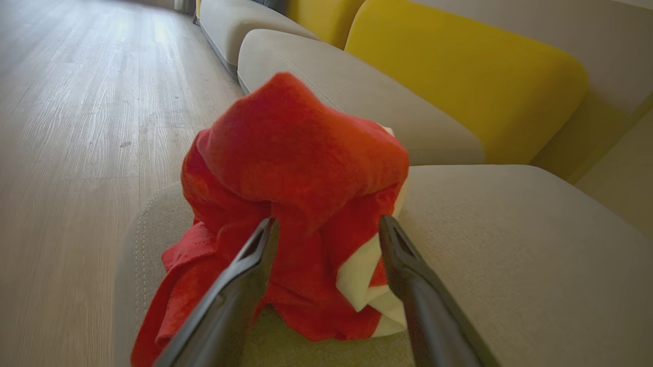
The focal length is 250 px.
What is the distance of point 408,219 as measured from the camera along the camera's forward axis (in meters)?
0.303

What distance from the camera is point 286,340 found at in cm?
16.3

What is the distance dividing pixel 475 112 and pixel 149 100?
129.2 centimetres

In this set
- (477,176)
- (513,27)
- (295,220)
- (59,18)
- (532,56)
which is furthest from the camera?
(59,18)

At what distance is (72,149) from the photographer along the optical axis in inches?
28.55

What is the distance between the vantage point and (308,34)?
1.441m

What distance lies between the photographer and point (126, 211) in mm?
618

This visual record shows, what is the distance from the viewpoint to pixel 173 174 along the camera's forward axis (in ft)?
2.506

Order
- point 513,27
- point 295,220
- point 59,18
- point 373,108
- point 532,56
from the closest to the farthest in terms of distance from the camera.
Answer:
1. point 295,220
2. point 373,108
3. point 532,56
4. point 513,27
5. point 59,18

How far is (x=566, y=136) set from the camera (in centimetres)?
87.8

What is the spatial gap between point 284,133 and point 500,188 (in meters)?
0.495

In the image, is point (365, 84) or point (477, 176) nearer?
point (477, 176)

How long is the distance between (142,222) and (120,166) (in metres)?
0.657

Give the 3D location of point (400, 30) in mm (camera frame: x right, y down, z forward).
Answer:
(339, -694, 1132)

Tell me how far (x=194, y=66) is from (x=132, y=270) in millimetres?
1623

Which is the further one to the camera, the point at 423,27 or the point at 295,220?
the point at 423,27

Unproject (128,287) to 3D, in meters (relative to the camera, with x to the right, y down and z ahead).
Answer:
(-0.158, 0.083, 0.197)

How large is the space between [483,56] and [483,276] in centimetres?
92.0

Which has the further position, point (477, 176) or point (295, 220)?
point (477, 176)

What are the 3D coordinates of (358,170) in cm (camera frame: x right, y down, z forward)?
(1.5, -0.6, 11.8)

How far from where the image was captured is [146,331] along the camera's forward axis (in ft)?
0.392

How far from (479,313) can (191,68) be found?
1.720 meters

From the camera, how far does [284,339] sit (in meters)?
0.163
